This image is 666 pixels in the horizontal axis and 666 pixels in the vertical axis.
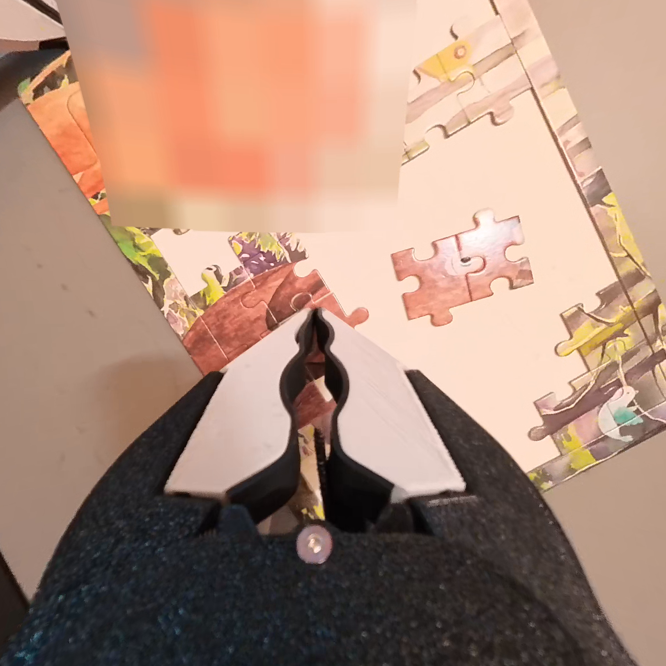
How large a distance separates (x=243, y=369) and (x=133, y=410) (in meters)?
0.105

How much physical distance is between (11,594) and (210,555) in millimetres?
221

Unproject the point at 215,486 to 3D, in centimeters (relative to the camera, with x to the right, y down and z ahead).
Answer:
(-2.4, 3.2, 6.2)

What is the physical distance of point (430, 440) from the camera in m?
0.074

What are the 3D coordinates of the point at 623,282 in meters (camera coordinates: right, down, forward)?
(0.143, -0.024, 0.164)

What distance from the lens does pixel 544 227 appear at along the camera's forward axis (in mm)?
160

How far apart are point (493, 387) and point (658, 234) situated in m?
0.106

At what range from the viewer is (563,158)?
157mm

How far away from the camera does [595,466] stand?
0.566 feet

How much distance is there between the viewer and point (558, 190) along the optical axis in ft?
0.519

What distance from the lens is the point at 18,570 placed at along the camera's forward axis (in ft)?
0.537

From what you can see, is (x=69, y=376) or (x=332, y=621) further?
(x=69, y=376)

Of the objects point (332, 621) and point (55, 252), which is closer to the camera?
point (332, 621)

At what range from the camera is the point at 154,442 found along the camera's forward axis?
71mm

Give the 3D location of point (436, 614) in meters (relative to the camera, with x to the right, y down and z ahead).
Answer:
(0.014, 0.039, 0.043)

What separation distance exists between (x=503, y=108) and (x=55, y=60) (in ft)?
0.678

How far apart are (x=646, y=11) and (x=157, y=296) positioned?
0.259 m

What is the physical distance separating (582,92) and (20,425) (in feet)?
1.058

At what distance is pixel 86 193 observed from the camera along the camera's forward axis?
148 mm

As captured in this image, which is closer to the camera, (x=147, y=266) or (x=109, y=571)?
(x=109, y=571)

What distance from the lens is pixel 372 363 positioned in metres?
0.099
